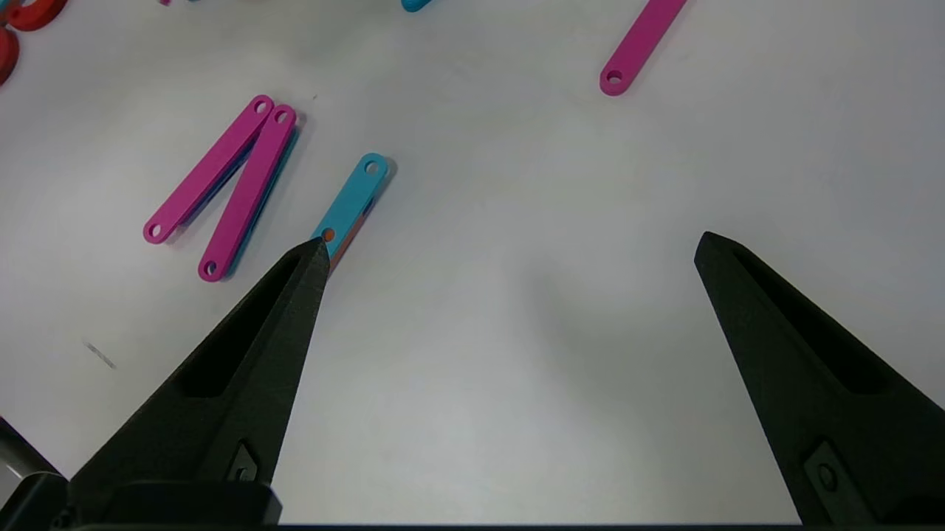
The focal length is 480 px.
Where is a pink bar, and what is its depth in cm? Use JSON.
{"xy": [280, 122], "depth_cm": 32.4}
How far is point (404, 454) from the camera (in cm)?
26.7
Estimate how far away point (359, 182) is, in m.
0.300
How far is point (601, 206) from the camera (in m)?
0.276
